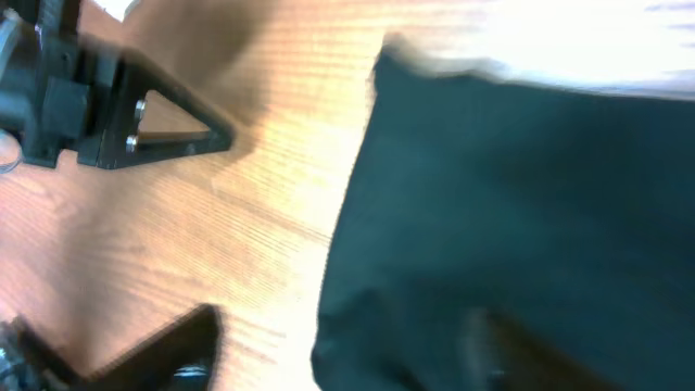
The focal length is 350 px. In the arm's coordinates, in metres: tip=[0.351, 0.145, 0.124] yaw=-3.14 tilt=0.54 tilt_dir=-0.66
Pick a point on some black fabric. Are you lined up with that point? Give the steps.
Black fabric: pixel (517, 213)
Spot straight below the gripper: (437, 231)
Offset right in the picture ≈ 0.042 m
Offset up in the picture ≈ 0.015 m
Picture right, in the arm's axes = (cos(yaw), sin(yaw)) = (cos(-3.14), sin(-3.14)) = (-1.000, -0.002)
Picture up, in the arm's axes = (-sin(yaw), cos(yaw)) = (0.002, -1.000)
Move = offset right × picture right + offset up × picture up = 0.042 × (-1.000, -0.002) + 0.015 × (0.002, -1.000) = (-0.042, -0.015) m
Goal = tip + move = (0.351, 0.145) + (-0.042, -0.015) = (0.309, 0.130) m
Length of the move = √((-0.042)² + (-0.015)²) = 0.045 m
Lined up (within 0.02 m)? 0.045 ≥ 0.02, so no
